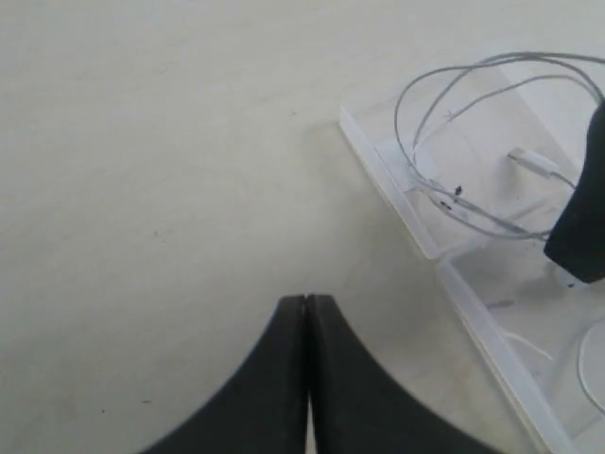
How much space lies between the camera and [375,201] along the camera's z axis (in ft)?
0.793

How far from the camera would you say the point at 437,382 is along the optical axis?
0.684ft

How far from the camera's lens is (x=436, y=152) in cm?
25.7

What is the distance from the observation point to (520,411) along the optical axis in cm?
20.7

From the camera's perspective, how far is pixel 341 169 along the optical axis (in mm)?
248

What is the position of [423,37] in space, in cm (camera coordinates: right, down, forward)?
(7.6, -10.4, 28.9)

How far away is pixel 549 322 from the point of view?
22.4cm

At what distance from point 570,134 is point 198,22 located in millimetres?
226

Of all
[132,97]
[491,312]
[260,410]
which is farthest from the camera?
[132,97]

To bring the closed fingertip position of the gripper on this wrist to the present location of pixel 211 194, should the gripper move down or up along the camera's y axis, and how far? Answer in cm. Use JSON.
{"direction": "up", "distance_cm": 3.8}

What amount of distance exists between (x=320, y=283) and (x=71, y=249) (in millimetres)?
118

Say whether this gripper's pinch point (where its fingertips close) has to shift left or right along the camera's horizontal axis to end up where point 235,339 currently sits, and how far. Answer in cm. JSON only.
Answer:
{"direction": "left", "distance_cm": 3.1}

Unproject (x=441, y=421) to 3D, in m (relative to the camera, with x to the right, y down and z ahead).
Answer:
(0.020, 0.030, 0.066)

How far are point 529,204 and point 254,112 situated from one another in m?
0.156

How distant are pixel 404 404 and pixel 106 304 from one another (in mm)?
175

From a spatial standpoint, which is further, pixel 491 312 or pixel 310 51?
pixel 310 51

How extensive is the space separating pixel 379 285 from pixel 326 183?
5.9 cm

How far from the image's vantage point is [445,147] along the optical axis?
10.17 inches

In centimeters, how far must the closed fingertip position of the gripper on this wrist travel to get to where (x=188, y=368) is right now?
10.4

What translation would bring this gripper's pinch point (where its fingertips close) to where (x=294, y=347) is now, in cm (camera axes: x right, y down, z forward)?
(-0.3, -0.5, -3.1)

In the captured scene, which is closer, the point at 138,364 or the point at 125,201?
the point at 138,364

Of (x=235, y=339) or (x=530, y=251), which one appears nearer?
(x=235, y=339)

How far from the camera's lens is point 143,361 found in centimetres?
20.2

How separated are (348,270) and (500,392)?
0.085m

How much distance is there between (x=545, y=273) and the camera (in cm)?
23.3

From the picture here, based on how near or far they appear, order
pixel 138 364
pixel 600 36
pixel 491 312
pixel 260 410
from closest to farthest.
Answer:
pixel 260 410
pixel 138 364
pixel 491 312
pixel 600 36

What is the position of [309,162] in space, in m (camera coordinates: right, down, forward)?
(0.005, -0.023, 0.248)
